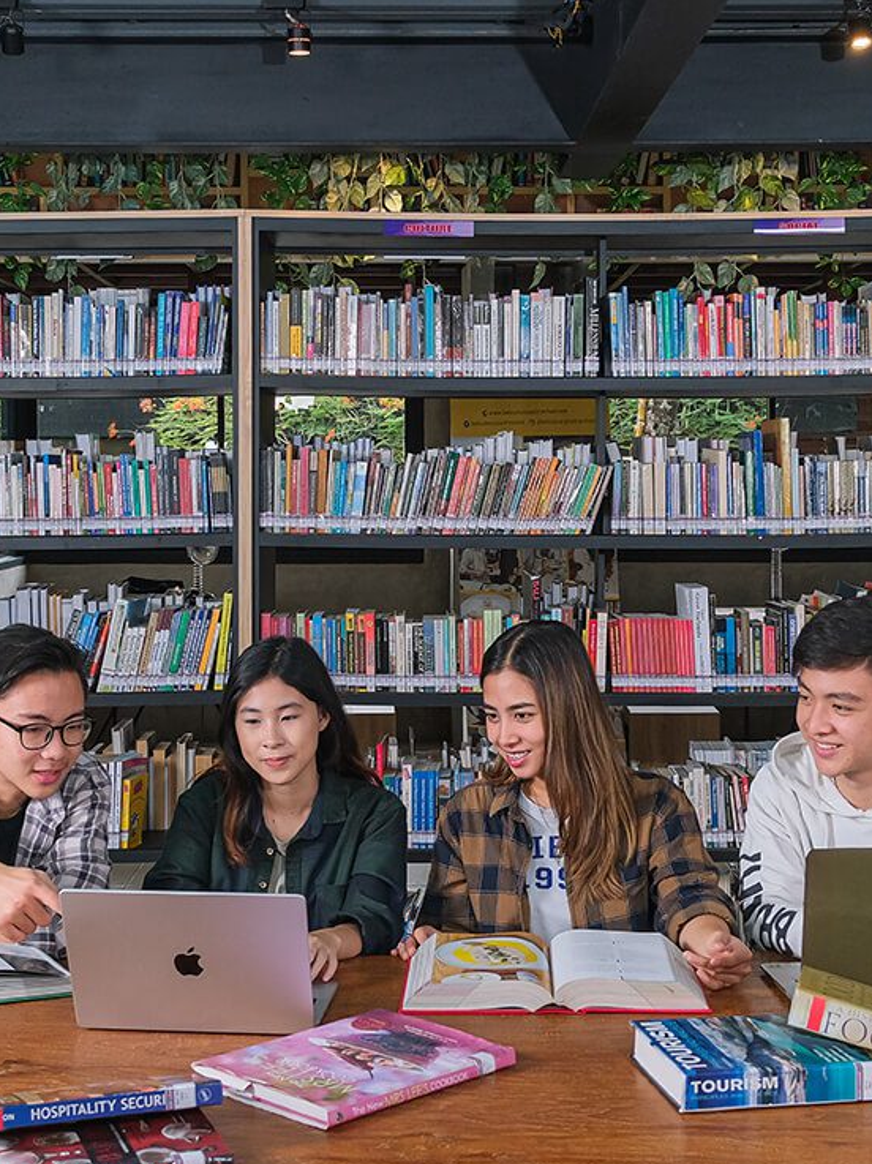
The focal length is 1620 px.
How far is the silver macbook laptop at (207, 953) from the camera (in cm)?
217.8
